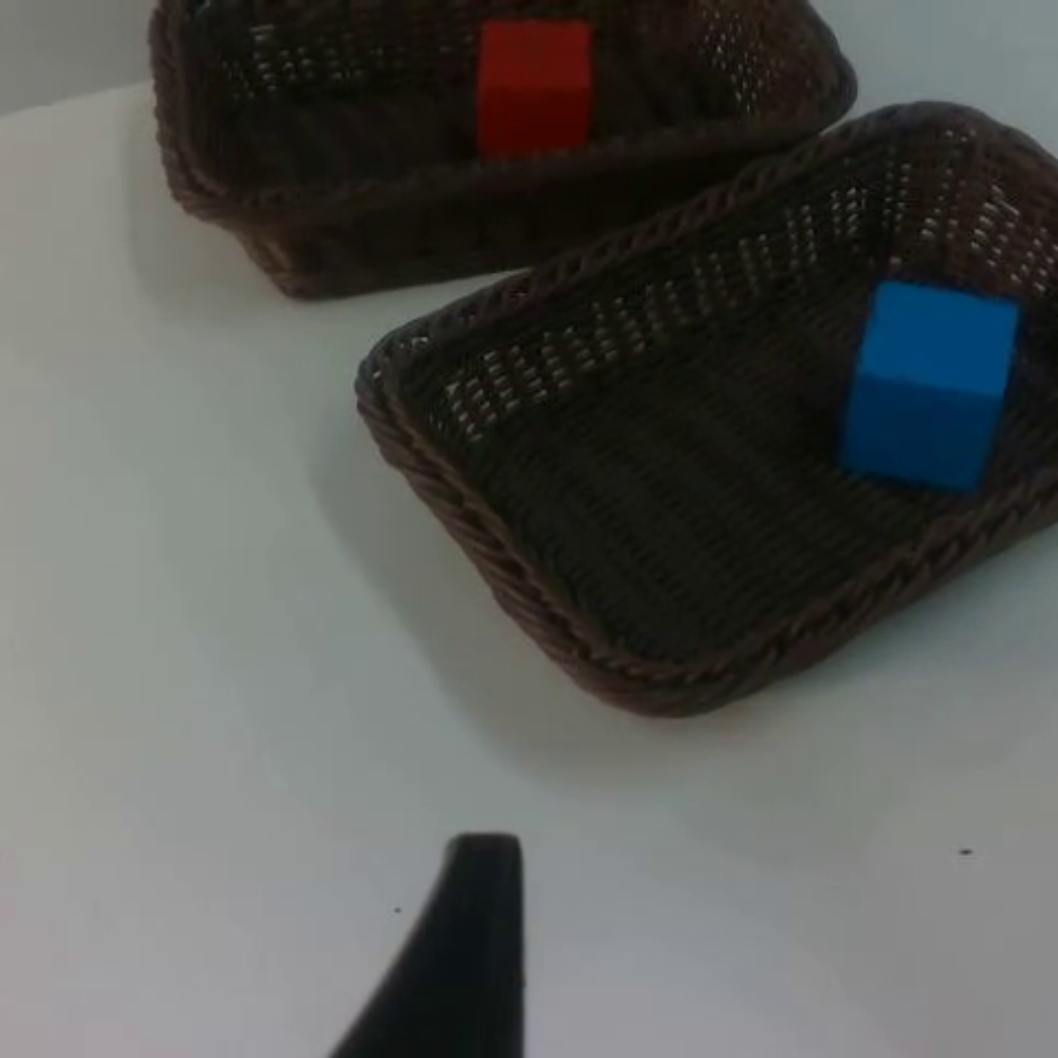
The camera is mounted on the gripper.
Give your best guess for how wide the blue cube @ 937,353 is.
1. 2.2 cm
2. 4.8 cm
2

